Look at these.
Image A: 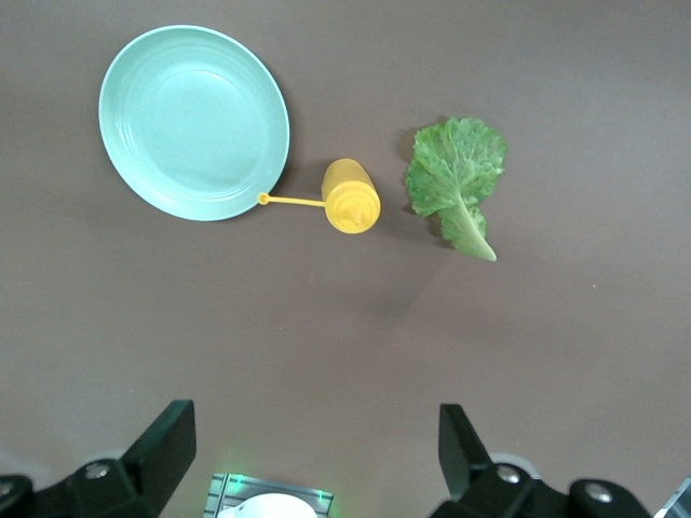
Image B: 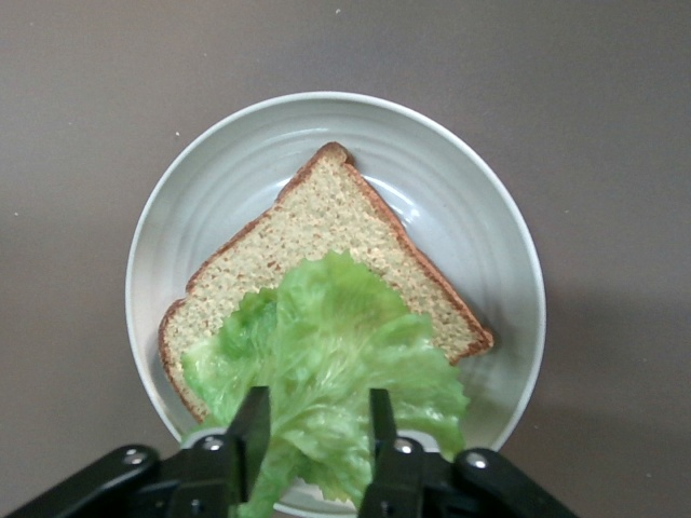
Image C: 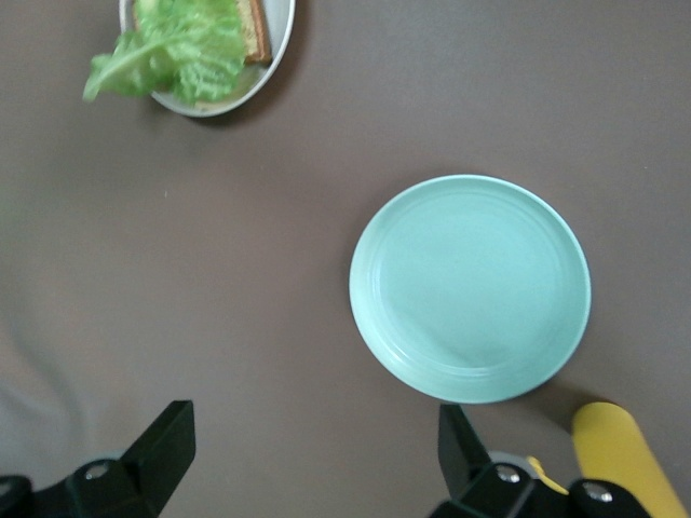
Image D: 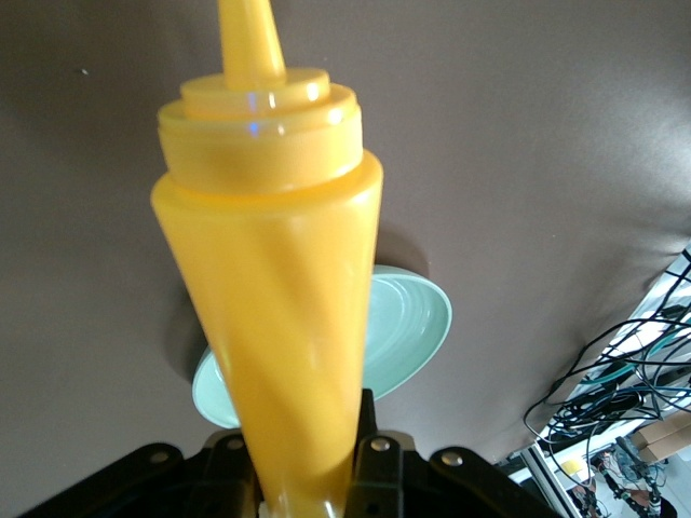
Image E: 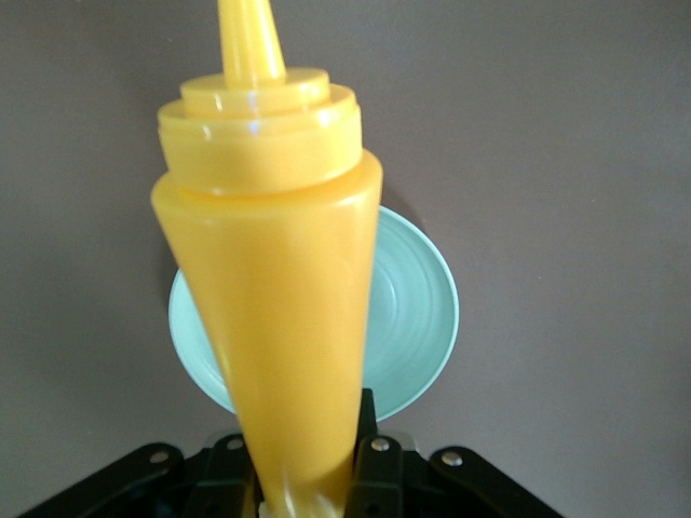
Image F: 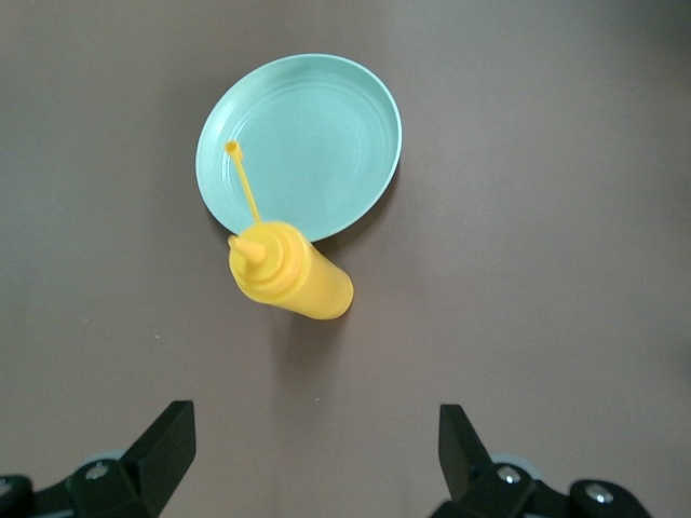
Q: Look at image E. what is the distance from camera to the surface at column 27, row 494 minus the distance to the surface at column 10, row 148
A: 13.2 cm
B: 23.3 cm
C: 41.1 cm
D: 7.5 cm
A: A
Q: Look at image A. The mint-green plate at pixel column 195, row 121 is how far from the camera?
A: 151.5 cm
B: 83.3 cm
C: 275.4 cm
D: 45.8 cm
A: D
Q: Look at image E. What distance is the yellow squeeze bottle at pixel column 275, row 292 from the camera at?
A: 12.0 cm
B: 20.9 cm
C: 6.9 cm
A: C
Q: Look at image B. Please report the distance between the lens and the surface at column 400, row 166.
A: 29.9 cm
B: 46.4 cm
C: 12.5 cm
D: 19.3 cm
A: D
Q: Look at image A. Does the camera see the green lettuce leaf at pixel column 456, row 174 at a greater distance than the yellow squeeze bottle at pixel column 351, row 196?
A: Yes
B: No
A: A
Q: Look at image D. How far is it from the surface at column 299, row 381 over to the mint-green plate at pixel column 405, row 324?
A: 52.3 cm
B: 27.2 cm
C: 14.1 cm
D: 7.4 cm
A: B
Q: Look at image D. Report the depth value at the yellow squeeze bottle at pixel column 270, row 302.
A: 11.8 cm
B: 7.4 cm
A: B
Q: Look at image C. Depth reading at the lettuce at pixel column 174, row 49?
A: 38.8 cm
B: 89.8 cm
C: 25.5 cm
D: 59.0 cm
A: A
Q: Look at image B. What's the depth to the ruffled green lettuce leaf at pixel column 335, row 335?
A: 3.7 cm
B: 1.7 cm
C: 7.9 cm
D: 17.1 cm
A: D
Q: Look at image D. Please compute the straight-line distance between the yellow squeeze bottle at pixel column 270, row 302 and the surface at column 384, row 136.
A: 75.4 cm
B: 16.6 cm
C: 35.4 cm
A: B
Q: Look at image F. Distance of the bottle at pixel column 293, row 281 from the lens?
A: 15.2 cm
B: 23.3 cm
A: B
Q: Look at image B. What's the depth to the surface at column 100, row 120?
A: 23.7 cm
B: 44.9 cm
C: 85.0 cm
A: A
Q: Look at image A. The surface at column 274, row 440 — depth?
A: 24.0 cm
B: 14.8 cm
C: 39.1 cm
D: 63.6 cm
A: D
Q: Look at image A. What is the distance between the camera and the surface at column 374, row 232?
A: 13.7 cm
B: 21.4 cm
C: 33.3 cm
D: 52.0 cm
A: D
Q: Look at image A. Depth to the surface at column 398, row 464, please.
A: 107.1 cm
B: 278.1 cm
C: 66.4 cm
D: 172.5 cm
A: C
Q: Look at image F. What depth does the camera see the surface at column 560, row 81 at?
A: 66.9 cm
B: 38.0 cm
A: B
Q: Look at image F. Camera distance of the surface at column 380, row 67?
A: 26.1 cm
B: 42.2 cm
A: B
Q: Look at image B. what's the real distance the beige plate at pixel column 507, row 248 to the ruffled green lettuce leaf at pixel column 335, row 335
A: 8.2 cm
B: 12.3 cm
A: A
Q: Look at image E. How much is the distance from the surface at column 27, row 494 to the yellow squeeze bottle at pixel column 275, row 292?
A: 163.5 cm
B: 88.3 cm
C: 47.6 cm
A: C
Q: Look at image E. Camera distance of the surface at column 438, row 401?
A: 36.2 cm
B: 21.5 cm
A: A
